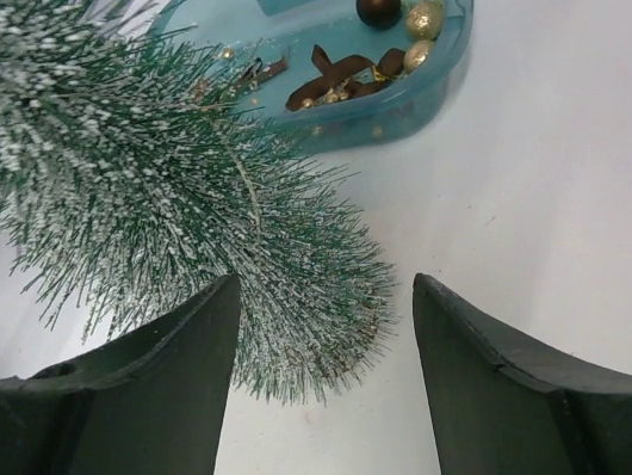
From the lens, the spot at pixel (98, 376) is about 3 inches away.
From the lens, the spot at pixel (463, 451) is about 4 inches away.
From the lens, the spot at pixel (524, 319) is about 12 inches away.
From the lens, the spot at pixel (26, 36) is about 5 inches away.
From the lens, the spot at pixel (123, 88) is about 5 inches away.
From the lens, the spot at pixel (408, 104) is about 15 inches away.
